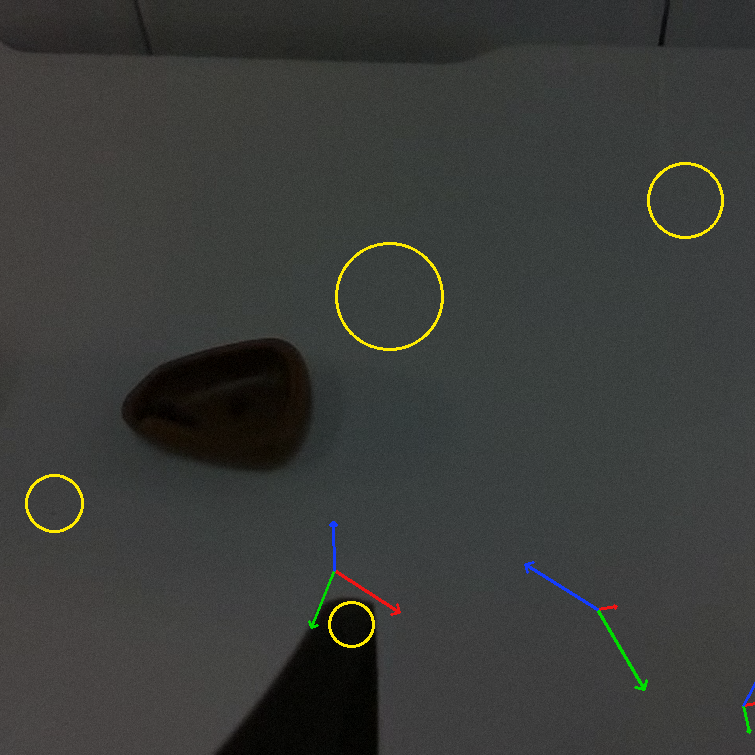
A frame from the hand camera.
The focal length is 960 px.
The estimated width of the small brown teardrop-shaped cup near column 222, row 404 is six centimetres.
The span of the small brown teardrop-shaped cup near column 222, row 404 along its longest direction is ten centimetres.
